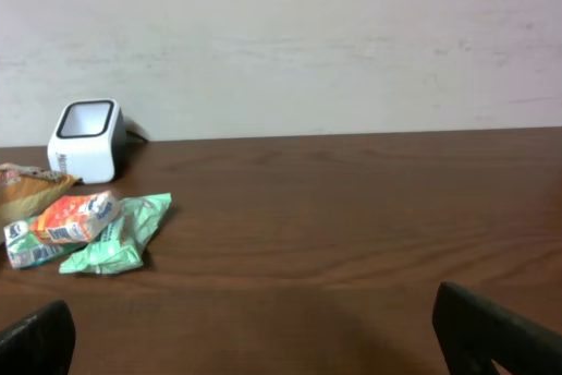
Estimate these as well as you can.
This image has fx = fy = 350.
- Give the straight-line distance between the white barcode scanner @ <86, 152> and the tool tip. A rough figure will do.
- The distance separating the white barcode scanner @ <86, 152> from the fingertips is 0.44 m.
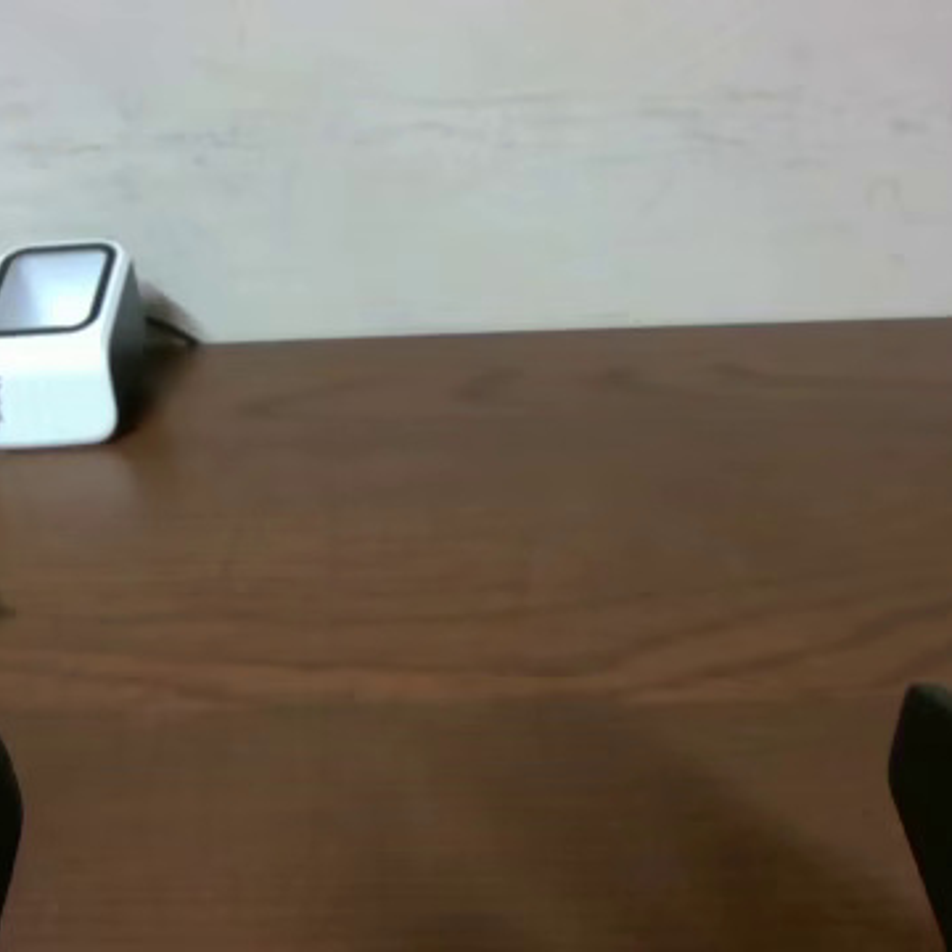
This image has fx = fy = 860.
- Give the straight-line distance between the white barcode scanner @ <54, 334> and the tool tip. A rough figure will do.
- The distance separating the white barcode scanner @ <54, 334> from the fingertips is 0.45 m.
